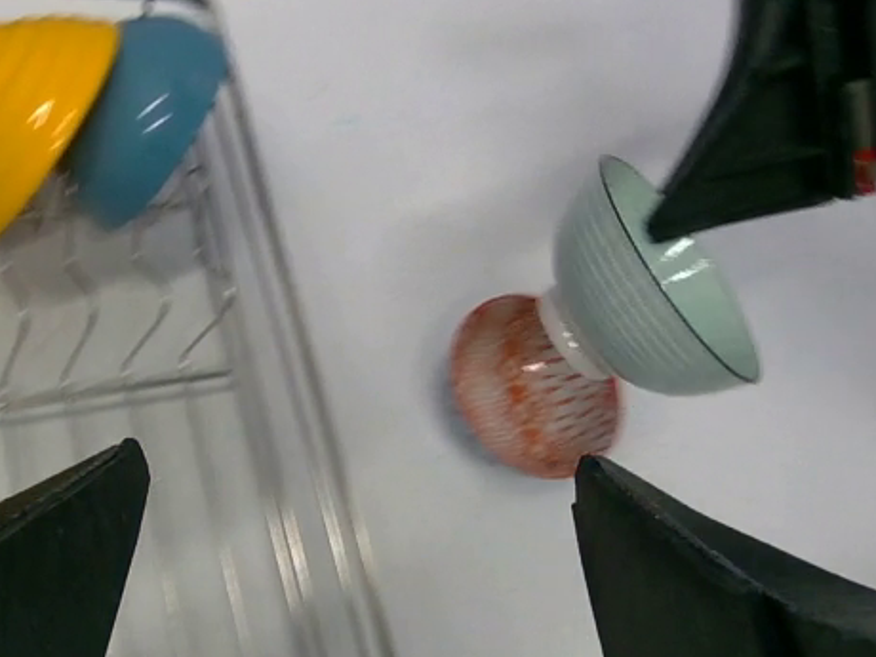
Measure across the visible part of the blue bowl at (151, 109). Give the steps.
True size ~ 10.4 cm
Edge pixels: (100, 222), (186, 22)
Size in the image = sqrt((186 - 100)**2 + (222 - 22)**2) = 218 px
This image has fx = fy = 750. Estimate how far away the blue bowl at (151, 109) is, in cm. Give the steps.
Distance = focal length * true size / size in the image = 750 * 10.4 / 218 = 35.8 cm
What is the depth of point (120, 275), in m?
0.435
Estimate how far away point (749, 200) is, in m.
0.343
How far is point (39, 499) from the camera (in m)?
0.112
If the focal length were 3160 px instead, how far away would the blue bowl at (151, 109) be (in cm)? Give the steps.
Distance = focal length * true size / size in the image = 3160 * 10.4 / 218 = 150.8 cm
